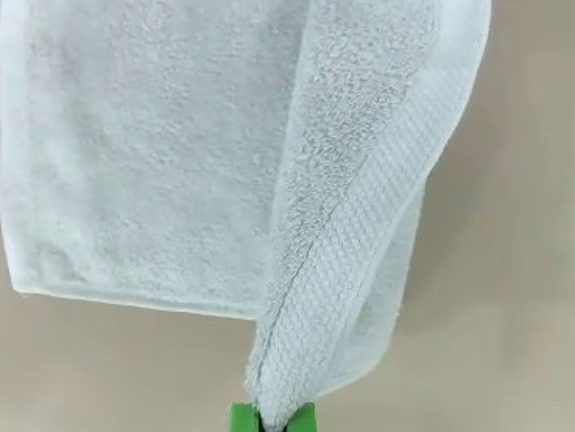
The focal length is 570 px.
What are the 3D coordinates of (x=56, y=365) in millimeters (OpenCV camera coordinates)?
(-134, 84, 300)

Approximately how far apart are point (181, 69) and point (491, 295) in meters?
0.176

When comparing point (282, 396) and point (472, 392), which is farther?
point (472, 392)

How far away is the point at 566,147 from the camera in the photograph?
231 millimetres

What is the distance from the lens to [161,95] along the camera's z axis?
25.0cm

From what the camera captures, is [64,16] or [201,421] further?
[201,421]

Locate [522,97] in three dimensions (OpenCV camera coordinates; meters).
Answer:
(0.102, -0.053, 0.229)

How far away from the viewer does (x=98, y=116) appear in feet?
0.841

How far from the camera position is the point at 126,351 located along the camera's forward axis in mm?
290

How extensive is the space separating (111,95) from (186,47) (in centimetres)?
4.3

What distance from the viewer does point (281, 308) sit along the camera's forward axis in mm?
143

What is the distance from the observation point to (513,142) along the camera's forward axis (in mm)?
234

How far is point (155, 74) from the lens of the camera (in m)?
0.248

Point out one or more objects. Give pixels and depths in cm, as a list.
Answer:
- white towel [169,108]: 25.1 cm

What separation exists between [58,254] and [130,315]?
50mm

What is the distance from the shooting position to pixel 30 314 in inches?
11.54

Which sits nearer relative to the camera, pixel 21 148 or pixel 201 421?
pixel 21 148

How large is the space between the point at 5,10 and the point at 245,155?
14.4 cm
